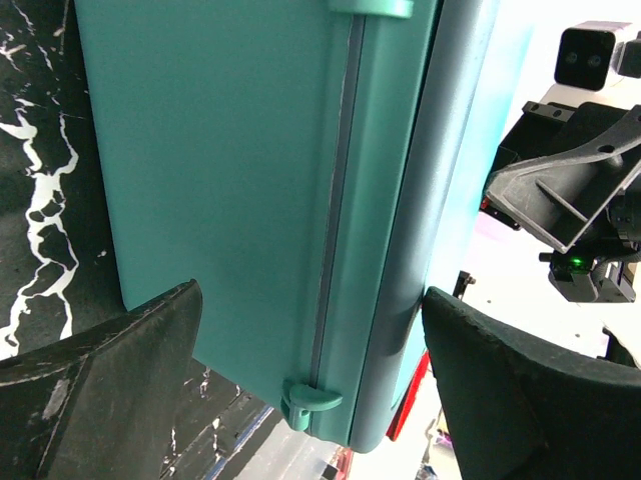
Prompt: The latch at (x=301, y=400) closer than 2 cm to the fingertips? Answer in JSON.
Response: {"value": false}

